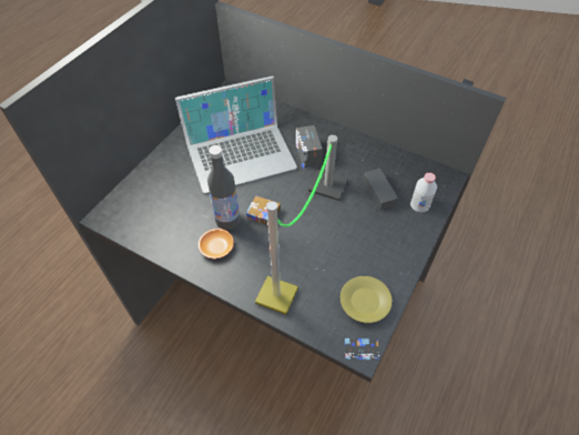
Q: From this vantage point, how far off is the card at pixel (x=362, y=348)?
A: approximately 1.24 m
Q: Estimate depth: the bowl at pixel (x=215, y=243).
A: approximately 1.44 m
Q: I need the actual distance from the laptop at pixel (x=235, y=131) to the bowl at pixel (x=215, y=243), not the on-screen one.
A: approximately 0.44 m
Q: Who's farther from the camera here, point (x=329, y=152) or point (x=230, y=128)?
A: point (x=230, y=128)
Q: please estimate depth for the box at pixel (x=260, y=210)
A: approximately 1.48 m
Q: Can you measure point (x=461, y=208) to the card at pixel (x=362, y=348)?
A: approximately 1.43 m
Q: Estimate the camera's range to point (x=366, y=354).
A: approximately 1.24 m
